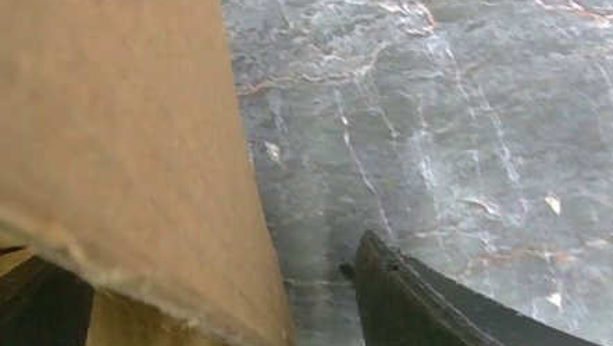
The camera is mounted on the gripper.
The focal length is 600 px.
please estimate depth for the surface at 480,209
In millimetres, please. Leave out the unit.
161

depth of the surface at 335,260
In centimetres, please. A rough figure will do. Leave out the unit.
16

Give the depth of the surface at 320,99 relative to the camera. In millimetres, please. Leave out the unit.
162

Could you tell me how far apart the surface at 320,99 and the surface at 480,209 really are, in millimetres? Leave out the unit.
50

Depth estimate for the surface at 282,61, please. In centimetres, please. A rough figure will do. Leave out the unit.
16

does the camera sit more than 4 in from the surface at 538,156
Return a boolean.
true

